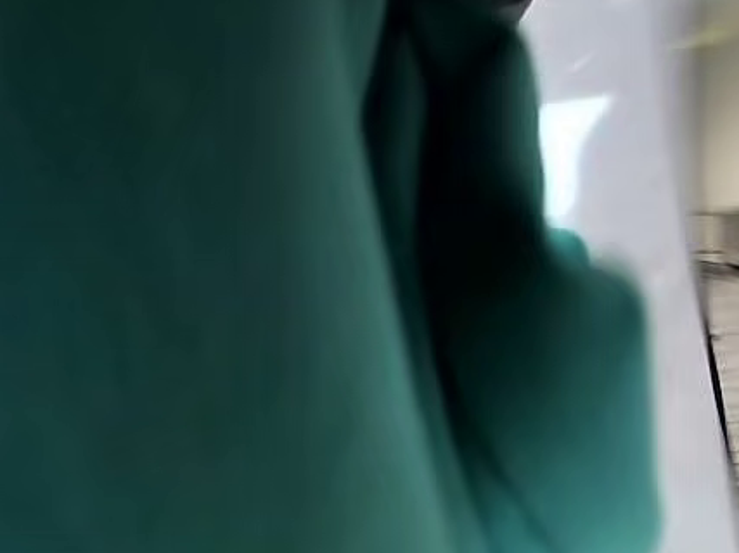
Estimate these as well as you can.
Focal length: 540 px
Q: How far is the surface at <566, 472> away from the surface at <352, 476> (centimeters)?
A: 3.1 centimetres.
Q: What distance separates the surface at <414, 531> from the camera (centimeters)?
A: 6.9 centimetres.
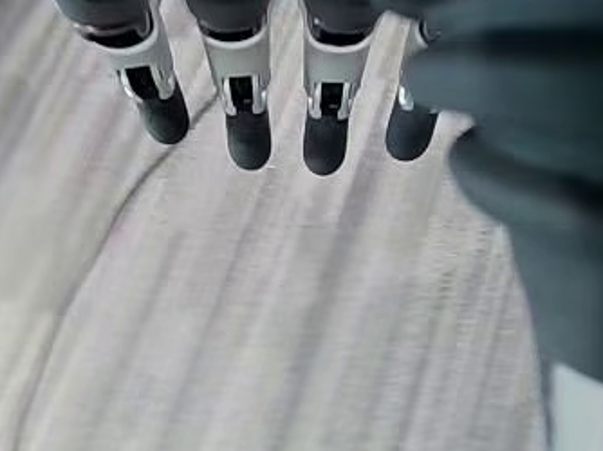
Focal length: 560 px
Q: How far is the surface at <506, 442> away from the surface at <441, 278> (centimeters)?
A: 15.2 centimetres.
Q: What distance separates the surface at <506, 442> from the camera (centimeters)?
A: 46.9 centimetres.
